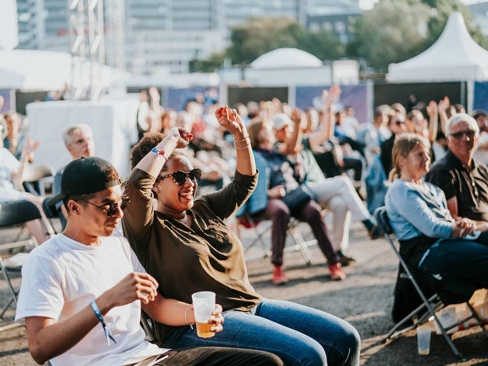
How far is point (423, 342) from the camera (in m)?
4.273
